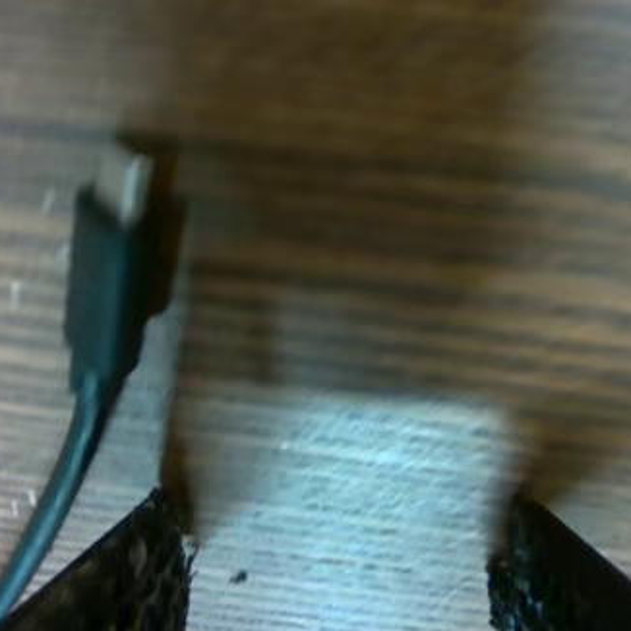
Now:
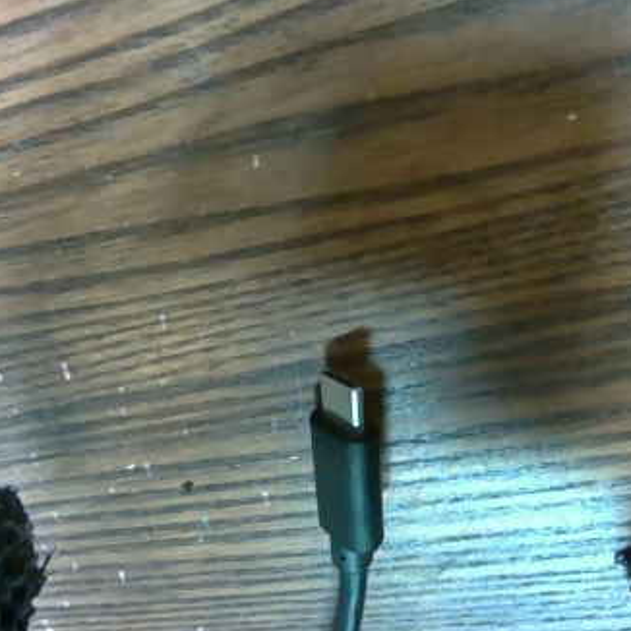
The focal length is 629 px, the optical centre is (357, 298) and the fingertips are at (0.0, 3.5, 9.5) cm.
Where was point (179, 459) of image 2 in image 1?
out of view
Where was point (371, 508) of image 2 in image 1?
[122, 320]
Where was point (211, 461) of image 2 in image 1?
out of view
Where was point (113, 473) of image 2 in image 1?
out of view
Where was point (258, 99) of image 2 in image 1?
out of view
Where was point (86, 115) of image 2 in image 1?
out of view
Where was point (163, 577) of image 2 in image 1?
out of view
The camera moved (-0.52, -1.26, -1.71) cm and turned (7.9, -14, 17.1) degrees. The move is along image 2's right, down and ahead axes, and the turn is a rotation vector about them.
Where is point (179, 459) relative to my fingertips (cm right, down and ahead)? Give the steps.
In image 1: out of view, so can't triangulate
Depth by eye ~ 10.5 cm
Right of the camera = (x - centre x) * depth / focal length = (179 - 357) * 10.5 / 629 = -3.0 cm
Down from the camera = (y - centre y) * depth / focal length = (459 - 298) * 10.5 / 629 = 2.7 cm
From the fingertips = (right, down, depth) - fingertips = (-3.0, 2.7, 10.5) - (0.0, 3.5, 9.5) = (-3.0, -0.8, 1.0) cm
Between the fingers? maybe
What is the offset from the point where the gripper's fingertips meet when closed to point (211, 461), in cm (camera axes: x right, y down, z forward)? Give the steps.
In image 1: out of view, so can't triangulate
Depth by eye ~ 10.4 cm
Right of the camera = (x - centre x) * depth / focal length = (211 - 357) * 10.4 / 629 = -2.4 cm
Down from the camera = (y - centre y) * depth / focal length = (461 - 298) * 10.4 / 629 = 2.7 cm
From the fingertips = (right, down, depth) - fingertips = (-2.4, 2.7, 10.4) - (0.0, 3.5, 9.5) = (-2.4, -0.8, 0.9) cm
Between the fingers? maybe
